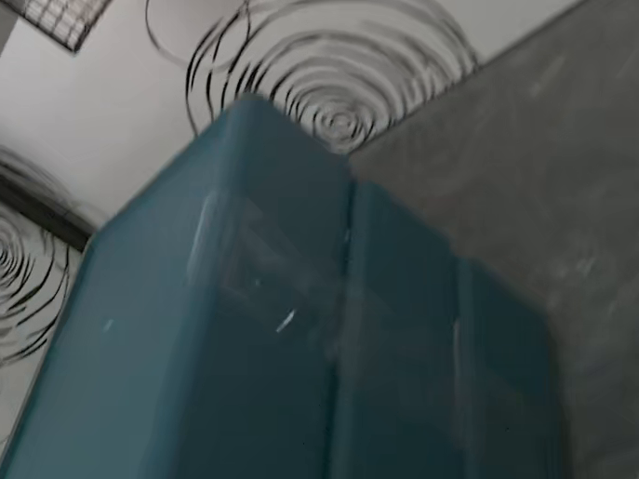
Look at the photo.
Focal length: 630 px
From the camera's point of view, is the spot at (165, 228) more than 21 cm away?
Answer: yes
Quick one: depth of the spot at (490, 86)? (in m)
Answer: 0.586 m, roughly.
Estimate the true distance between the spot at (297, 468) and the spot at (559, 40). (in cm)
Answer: Best guess: 41.1 cm.
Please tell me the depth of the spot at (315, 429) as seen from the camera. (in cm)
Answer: Estimated at 27.7 cm.
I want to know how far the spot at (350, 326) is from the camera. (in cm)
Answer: Approximately 31.5 cm.
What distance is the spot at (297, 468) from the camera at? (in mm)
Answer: Maybe 263 mm.
